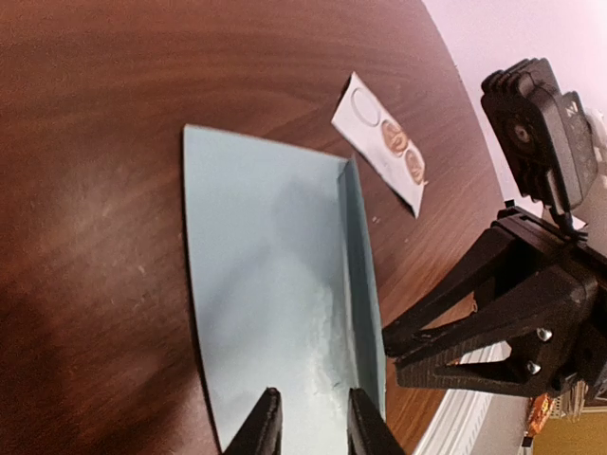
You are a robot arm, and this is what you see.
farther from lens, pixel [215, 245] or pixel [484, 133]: pixel [484, 133]
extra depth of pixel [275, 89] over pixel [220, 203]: 36 millimeters
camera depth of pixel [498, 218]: 156 millimeters
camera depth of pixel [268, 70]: 167 millimeters
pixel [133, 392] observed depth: 94 millimeters
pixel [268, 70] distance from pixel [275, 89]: 13 millimeters
